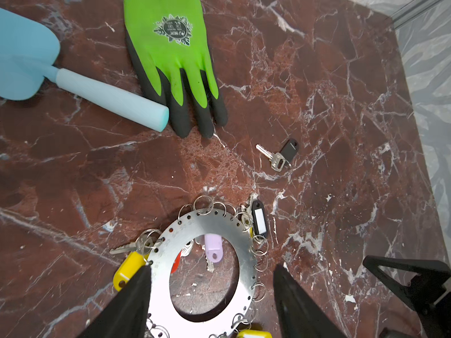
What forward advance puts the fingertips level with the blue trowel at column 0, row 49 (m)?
0.125 metres.

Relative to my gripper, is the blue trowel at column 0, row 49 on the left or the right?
Left.

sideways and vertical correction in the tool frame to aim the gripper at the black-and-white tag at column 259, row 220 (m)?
Right: 0.067 metres; down: 0.086 metres.

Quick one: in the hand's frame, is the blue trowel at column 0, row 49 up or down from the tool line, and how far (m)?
Up: 0.100 metres.

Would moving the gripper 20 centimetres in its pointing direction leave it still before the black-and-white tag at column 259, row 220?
No.

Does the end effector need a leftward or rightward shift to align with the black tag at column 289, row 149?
Right.

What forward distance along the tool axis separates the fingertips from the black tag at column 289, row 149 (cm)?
21.7 centimetres.

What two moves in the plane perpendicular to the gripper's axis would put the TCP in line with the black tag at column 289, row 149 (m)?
Right: 0.126 metres; down: 0.021 metres.

